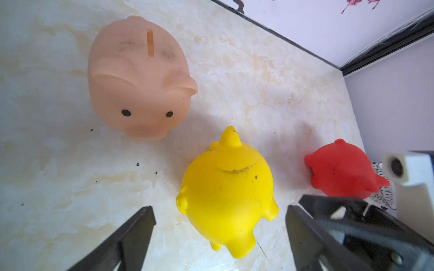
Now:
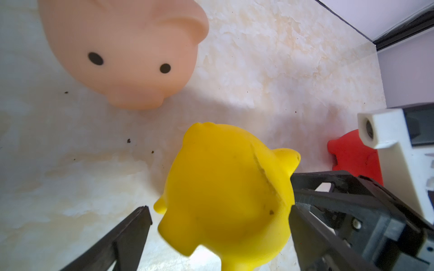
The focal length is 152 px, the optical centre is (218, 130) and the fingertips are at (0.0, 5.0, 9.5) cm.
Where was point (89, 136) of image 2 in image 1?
[107, 163]
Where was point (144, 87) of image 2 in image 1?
[153, 126]
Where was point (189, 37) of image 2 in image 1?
[185, 93]
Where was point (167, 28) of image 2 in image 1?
[170, 91]
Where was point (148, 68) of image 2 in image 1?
[158, 115]
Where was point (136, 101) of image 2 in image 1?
[147, 136]
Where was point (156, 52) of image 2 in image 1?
[164, 105]
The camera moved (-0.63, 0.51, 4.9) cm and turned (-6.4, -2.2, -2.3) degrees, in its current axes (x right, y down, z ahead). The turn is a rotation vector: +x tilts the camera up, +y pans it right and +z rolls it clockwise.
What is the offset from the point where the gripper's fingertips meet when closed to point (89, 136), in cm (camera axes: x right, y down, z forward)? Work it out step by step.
Match in image 1: (107, 163)
Lens distortion: small
With the camera's turn undone = (107, 163) rotated by (6.4, 2.2, 2.3) degrees = (117, 141)
Parallax in x = 117 - 89 = 28 px
Pixels from centre = 117 - 218 = -101 px
Depth = (focal length * move right - pixels from centre * move ahead) / parallax = (152 * (-0.63) - (-101) * 4.9) / 28 = (-95.76 - (-494.9)) / 28 = 399.14 / 28 = 14.3 cm
Right of the camera = (x - centre x) * depth / focal length = (89 - 218) * 14.3 / 152 = -12.1 cm
Down from the camera = (y - centre y) * depth / focal length = (136 - 130) * 14.3 / 152 = 0.6 cm
Offset = (right, down, depth) - fingertips = (-12.1, 0.6, 14.3) - (0.0, 5.0, 9.5) = (-12.1, -4.4, 4.8) cm
Between the fingers? no
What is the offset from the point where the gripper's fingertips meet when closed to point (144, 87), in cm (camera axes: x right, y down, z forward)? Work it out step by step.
Match in image 1: (153, 126)
Lens distortion: small, but non-square pixels can throw off triangulation
Depth ≈ 10.7 cm
Right of the camera ≈ -5.2 cm
Down from the camera ≈ -2.8 cm
Offset = (right, down, depth) - fingertips = (-5.2, -2.8, 10.7) - (0.0, 5.0, 9.5) = (-5.2, -7.8, 1.2) cm
Between the fingers? no
